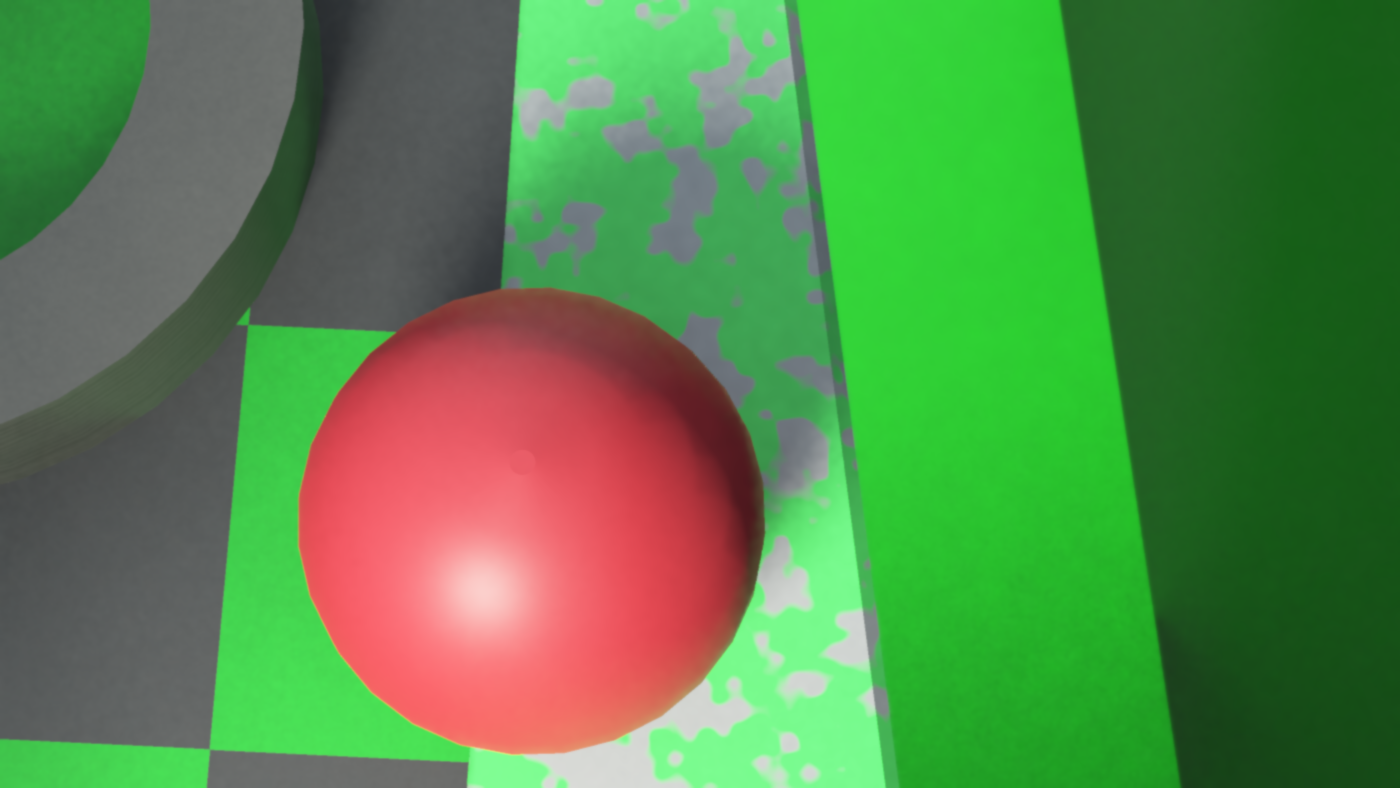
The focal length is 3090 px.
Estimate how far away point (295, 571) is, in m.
0.40
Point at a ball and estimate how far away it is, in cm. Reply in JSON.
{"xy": [532, 521], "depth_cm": 34.8}
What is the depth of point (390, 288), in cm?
41.4
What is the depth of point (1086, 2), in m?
1.16
